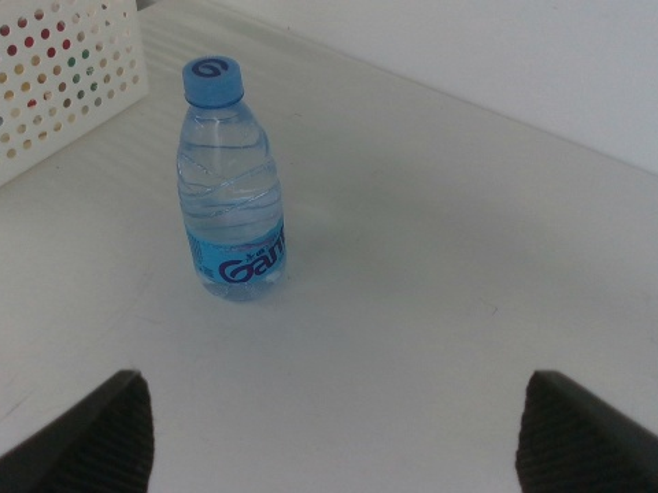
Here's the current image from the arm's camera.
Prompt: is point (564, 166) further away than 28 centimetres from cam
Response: yep

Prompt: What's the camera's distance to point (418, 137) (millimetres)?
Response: 556

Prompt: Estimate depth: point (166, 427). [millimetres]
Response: 359

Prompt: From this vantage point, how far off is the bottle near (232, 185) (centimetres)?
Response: 35

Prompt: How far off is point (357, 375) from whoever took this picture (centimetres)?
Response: 38

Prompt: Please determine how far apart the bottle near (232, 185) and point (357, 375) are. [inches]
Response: 5

